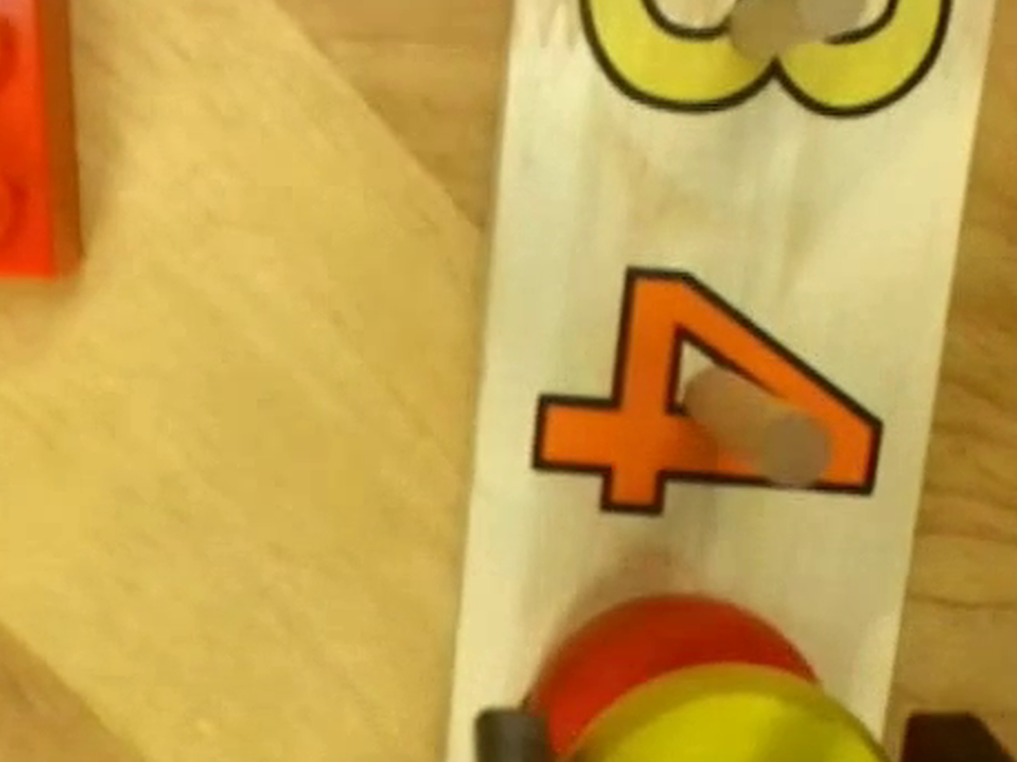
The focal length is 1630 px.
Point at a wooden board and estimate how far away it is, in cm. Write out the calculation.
Location: (725, 187)
Edge pixels: (491, 295), (942, 334)
Span in the image = √((942 - 491)² + (334 - 295)²) = 453 px
Real span ≈ 5.5 cm
Depth = focal length × real span / span in the image = 1630 × 5.5 / 453 = 19.8 cm
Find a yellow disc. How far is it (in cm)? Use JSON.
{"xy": [725, 756], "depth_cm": 16.4}
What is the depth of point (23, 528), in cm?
20.0
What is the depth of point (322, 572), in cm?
20.4
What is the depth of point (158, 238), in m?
0.192
